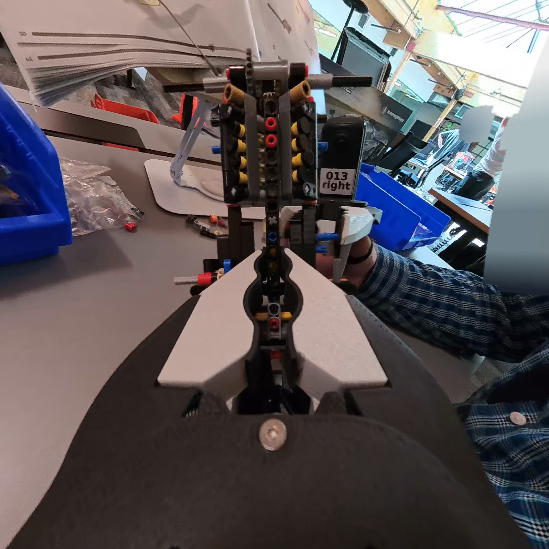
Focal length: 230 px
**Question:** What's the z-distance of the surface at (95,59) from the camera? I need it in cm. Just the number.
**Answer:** 19.0

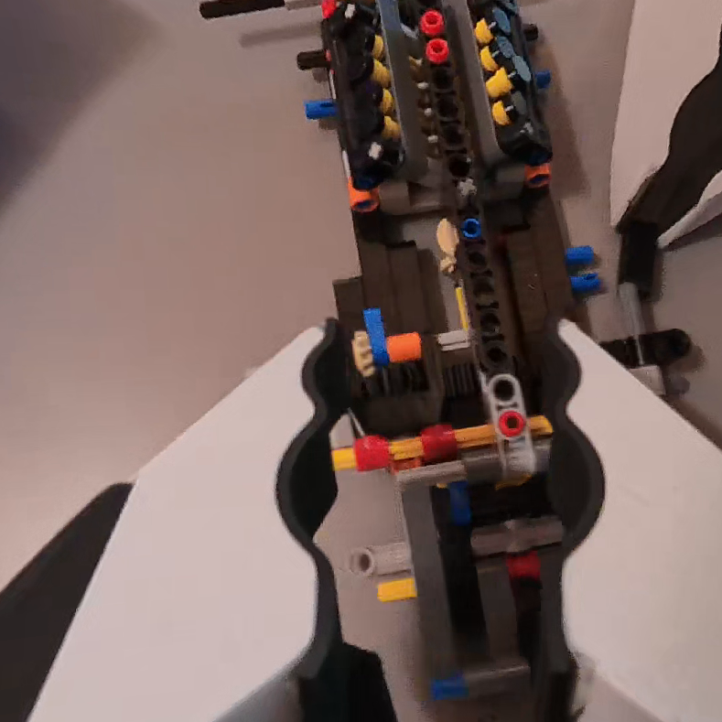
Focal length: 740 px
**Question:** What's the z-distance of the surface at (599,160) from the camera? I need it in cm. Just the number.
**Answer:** 21.5

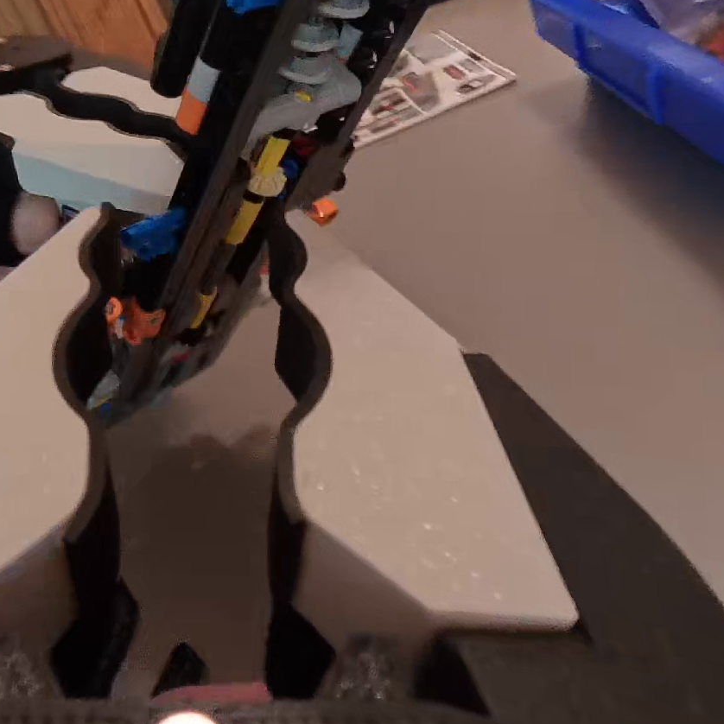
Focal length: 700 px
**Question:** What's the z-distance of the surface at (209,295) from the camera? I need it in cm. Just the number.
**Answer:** 19.4

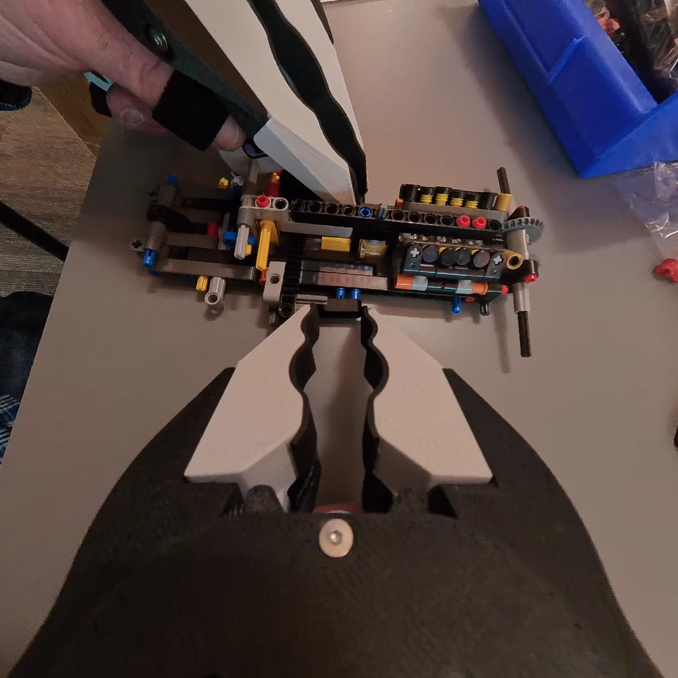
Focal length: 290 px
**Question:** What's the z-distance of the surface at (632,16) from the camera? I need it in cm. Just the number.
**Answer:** 16.5

